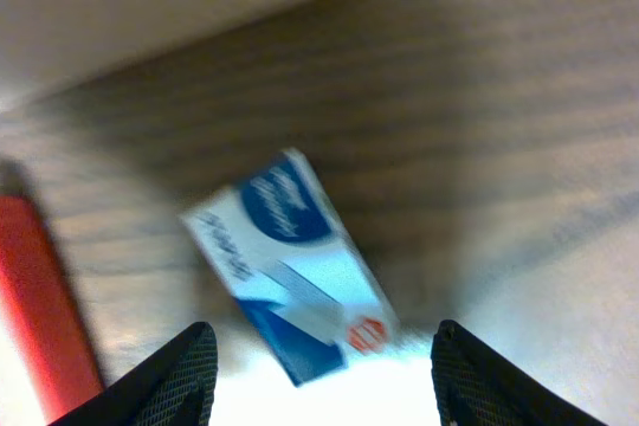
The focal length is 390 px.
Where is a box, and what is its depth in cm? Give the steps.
Pixel: (266, 228)
Opposite edges: (240, 184), (349, 359)
Apparent span = √((349 − 240)² + (359 − 184)²) = 206 px
Actual span ≈ 4.9 cm
Depth = focal length × actual span ÷ apparent span = 390 × 4.9 ÷ 206 = 9.3 cm
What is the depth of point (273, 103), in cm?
9.8
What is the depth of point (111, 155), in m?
0.103
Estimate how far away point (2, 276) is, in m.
0.091
